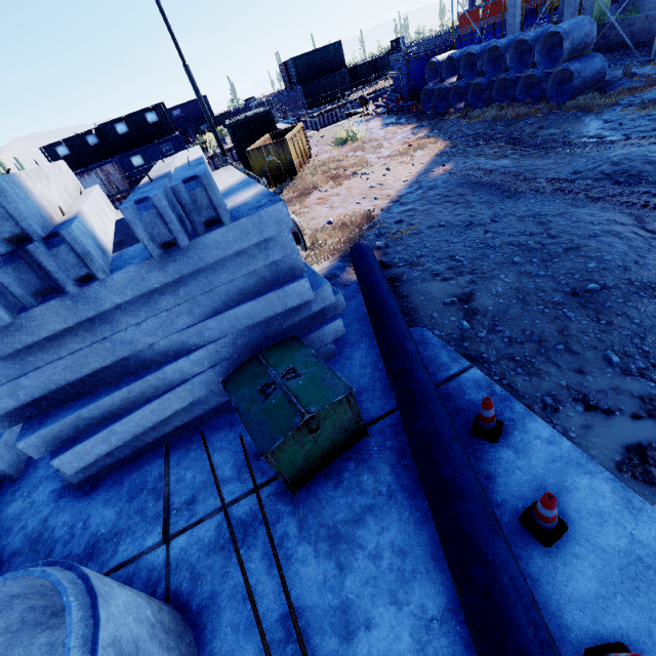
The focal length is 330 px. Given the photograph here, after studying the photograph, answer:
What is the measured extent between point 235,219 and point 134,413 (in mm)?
2575

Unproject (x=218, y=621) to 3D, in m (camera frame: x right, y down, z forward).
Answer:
(-0.94, 2.53, 2.83)

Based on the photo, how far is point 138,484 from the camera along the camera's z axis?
4191 millimetres

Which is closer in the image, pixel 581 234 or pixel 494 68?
pixel 581 234

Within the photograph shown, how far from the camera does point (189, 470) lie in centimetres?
413

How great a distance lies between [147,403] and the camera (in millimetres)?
3969

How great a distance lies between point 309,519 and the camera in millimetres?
3268

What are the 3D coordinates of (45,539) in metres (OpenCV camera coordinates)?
(-3.41, 2.55, 3.96)

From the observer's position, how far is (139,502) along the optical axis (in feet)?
13.0

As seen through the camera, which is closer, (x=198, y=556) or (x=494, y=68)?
(x=198, y=556)

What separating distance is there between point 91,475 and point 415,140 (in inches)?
593

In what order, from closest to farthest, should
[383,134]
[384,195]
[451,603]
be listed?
[451,603], [384,195], [383,134]

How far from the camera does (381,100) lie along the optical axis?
26328 millimetres

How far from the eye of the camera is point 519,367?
3.96m

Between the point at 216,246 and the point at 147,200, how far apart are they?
74 centimetres

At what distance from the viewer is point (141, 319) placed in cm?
361

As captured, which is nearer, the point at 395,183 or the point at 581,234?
the point at 581,234

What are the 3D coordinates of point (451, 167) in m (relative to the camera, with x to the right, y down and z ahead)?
(3.66, -4.76, 9.73)

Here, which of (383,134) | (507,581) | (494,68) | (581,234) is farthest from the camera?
(383,134)

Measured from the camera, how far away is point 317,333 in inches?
182

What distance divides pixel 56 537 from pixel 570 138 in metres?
14.0

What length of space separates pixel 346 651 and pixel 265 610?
75 centimetres

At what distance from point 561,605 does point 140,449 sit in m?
4.72
